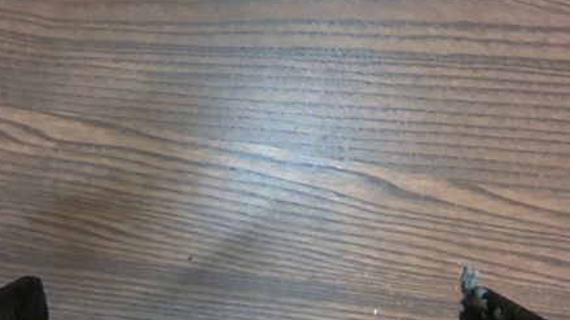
Input: Who's closer to the camera, the spot at pixel (284, 289) or the spot at pixel (544, 117)?
Output: The spot at pixel (284, 289)
Input: Would the spot at pixel (373, 30) be more than 200 mm from the camera in this shot?
Output: Yes
Input: Has the spot at pixel (100, 64) got more than 490 mm of space between it and the camera?
Output: No
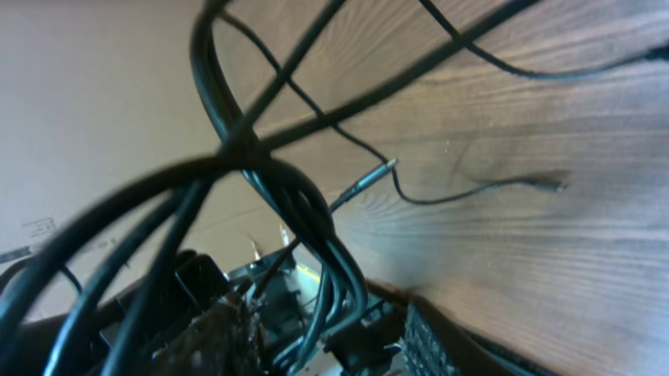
Input: Who's closer to the camera, the spot at pixel (208, 141) or the spot at pixel (469, 245)?
Output: The spot at pixel (469, 245)
Input: Would the spot at pixel (37, 109) be more than 1700 mm from the camera in this shot?
Output: No
Input: Has the spot at pixel (320, 54) got more than 400 mm of space between it and the camera?
Output: Yes
